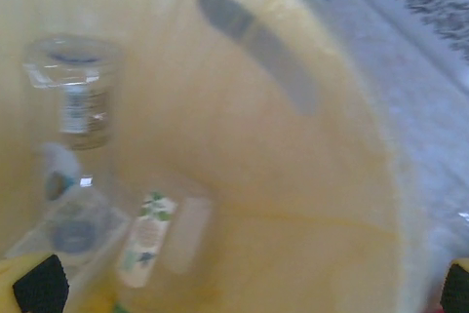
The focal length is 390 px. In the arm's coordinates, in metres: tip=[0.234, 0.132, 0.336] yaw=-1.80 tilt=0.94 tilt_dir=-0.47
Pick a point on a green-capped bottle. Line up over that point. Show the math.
Green-capped bottle: at (144, 273)
Where the gripper would land: (155, 305)
Error right in the picture ≈ -0.013 m
Error up in the picture ≈ 0.023 m
Picture right, in the arm's axes = (cos(yaw), sin(yaw)) = (cos(-1.80), sin(-1.80)) = (-0.227, -0.974)
Picture up, in the arm's axes = (-sin(yaw), cos(yaw)) = (0.974, -0.227)
Move = error right × picture right + error up × picture up = -0.013 × (-0.227, -0.974) + 0.023 × (0.974, -0.227) = (0.025, 0.007) m
New position = tip + move = (0.234, 0.132) + (0.025, 0.007) = (0.259, 0.139) m
Length of the move = √(0.025² + 0.007²) = 0.026 m
Lined up to begin with (within 0.02 m)? 0.026 ≥ 0.02, so no
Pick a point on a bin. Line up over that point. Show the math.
Bin: at (334, 190)
Where the gripper would land: (155, 305)
Error right in the picture ≈ 0.063 m
Error up in the picture ≈ 0.048 m
Picture right, in the arm's axes = (cos(yaw), sin(yaw)) = (cos(-1.80), sin(-1.80)) = (-0.227, -0.974)
Picture up, in the arm's axes = (-sin(yaw), cos(yaw)) = (0.974, -0.227)
Move = error right × picture right + error up × picture up = 0.063 × (-0.227, -0.974) + 0.048 × (0.974, -0.227) = (0.032, -0.072) m
New position = tip + move = (0.234, 0.132) + (0.032, -0.072) = (0.266, 0.060) m
Length of the move = √(0.032² + (-0.072)²) = 0.079 m
Lined up to begin with (within 0.02 m)? 0.079 ≥ 0.02, so no
